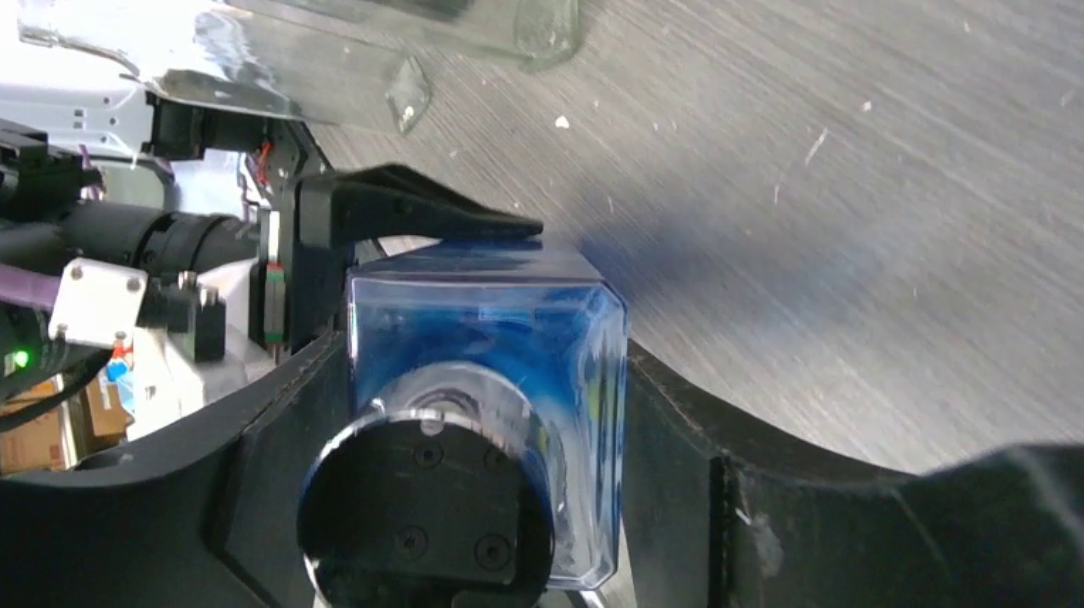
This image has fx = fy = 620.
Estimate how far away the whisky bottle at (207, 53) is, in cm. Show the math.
Actual size ≈ 26.2 cm
Edge pixels: (18, 21), (429, 92)
Size in pixels = √((429 − 18)² + (92 − 21)²) = 417 px
Distance = focal length × actual size / size in pixels = 620 × 26.2 / 417 = 39.0 cm
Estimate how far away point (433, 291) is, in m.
0.127
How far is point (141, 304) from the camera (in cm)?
17.6
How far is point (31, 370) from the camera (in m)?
0.196
